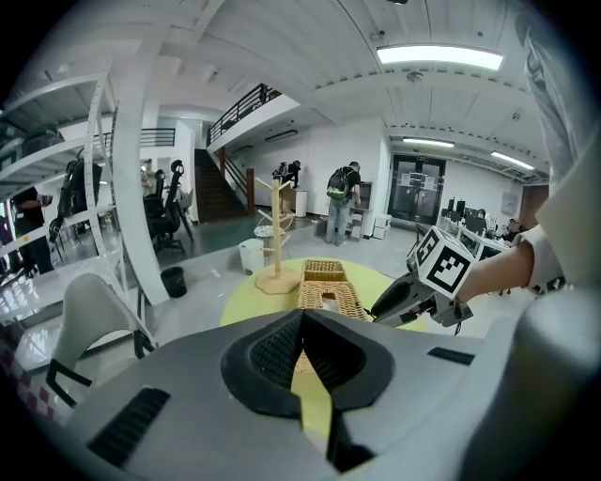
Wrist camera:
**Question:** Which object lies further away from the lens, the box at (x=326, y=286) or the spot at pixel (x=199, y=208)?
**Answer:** The spot at pixel (x=199, y=208) is further away.

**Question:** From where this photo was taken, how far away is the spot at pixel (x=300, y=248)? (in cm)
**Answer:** I'd say 256.7cm.

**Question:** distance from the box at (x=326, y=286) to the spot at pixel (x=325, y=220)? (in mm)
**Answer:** approx 3230mm

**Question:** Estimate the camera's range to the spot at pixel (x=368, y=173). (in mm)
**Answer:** 2824mm.

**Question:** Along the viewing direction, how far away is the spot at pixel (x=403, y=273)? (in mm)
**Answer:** It's 1810mm away.

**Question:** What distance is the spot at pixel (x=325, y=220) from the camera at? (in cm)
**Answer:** Looks like 347.5cm.

